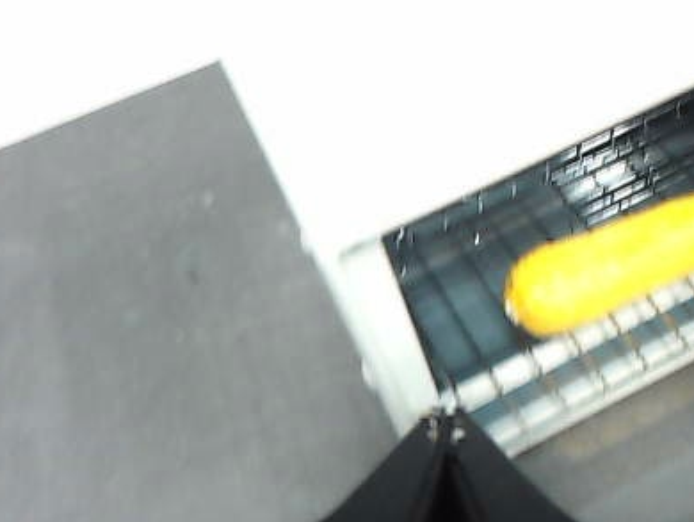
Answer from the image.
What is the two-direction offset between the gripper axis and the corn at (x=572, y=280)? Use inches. right 2.4 inches / down 2.9 inches
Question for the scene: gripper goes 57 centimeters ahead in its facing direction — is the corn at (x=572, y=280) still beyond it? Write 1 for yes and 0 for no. 0
